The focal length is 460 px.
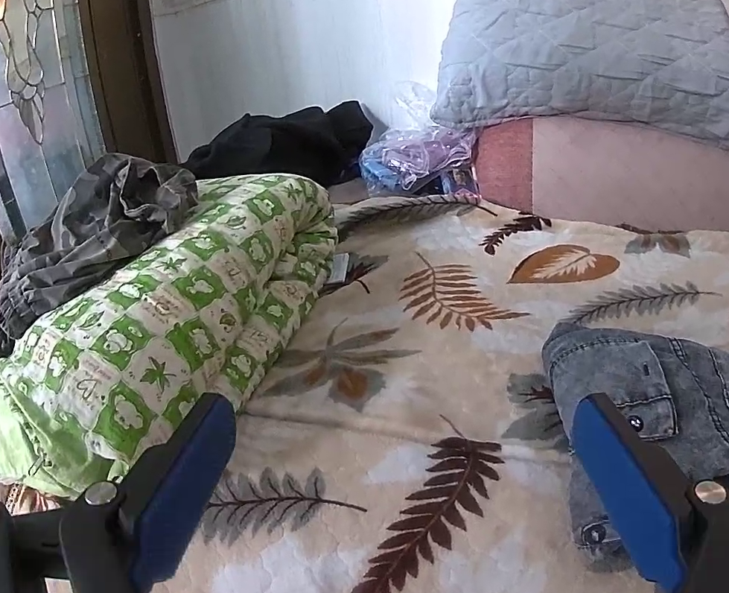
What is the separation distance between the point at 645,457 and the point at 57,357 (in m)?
0.373

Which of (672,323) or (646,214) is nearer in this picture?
(672,323)

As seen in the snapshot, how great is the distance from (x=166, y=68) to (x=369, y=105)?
0.646 metres

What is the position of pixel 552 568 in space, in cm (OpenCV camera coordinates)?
(12.7, 19.4, 26.1)

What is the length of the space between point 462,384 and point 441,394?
0.025 meters

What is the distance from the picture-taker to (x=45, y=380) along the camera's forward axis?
0.956 feet

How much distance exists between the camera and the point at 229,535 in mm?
312

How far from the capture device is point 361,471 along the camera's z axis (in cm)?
35.6

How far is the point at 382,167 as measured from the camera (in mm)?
779

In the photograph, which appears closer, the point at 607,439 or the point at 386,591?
the point at 607,439

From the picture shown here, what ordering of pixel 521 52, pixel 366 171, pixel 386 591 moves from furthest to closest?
pixel 366 171
pixel 521 52
pixel 386 591

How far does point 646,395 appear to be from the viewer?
29.4 cm

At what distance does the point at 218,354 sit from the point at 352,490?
16.0cm

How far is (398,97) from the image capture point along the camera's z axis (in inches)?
37.93

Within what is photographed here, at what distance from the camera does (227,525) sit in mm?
320

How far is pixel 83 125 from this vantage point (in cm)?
88.1

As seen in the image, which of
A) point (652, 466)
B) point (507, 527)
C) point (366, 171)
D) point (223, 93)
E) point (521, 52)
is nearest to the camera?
point (652, 466)

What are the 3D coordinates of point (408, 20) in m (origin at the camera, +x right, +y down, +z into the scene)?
(0.088, -0.613, 0.882)

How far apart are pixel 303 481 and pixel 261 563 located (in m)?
0.081

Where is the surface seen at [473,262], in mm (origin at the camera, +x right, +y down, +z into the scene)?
(155, -48, 636)

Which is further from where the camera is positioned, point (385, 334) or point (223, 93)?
point (223, 93)

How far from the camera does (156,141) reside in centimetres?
111.1

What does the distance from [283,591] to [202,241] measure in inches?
12.48
